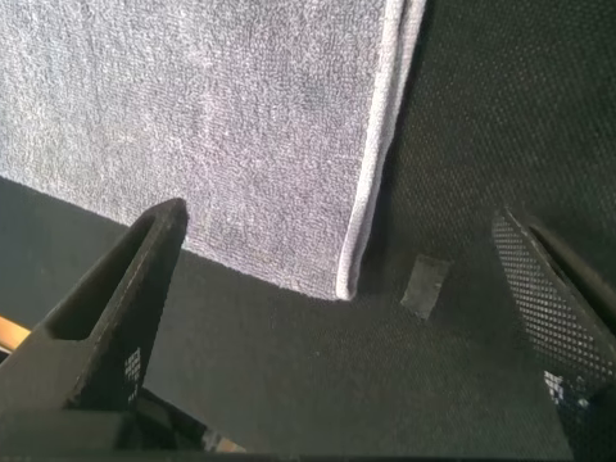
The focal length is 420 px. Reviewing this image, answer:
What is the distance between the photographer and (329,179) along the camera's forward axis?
0.18 m

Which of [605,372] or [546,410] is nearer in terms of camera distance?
[605,372]

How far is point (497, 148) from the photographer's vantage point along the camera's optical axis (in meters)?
0.15

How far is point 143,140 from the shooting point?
0.689 feet

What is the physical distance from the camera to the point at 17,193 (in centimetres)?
28.5

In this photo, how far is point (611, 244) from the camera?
5.87 inches

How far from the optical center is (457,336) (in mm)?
188

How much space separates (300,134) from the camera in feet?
0.57

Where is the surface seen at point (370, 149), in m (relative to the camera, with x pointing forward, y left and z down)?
(0.162, -0.024, -0.032)

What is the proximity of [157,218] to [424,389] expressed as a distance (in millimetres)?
160

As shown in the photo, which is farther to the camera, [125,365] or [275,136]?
[275,136]

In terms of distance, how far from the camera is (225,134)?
0.19 meters

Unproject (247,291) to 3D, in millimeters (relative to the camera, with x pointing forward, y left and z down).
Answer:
(231, 34, 34)

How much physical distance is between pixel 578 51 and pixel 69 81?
0.23 meters

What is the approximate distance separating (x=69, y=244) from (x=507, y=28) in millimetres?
281

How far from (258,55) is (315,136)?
0.129 feet

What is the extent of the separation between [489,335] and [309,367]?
0.10m

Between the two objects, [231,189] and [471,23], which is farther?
[231,189]

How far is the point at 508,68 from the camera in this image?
0.14 m

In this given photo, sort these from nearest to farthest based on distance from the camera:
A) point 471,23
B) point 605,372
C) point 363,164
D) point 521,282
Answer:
point 605,372
point 521,282
point 471,23
point 363,164

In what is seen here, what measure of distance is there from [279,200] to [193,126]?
5.3 centimetres

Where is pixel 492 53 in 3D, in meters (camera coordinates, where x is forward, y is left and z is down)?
(0.142, -0.063, -0.061)

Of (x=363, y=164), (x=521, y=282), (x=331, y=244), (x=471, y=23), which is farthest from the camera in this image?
(x=331, y=244)
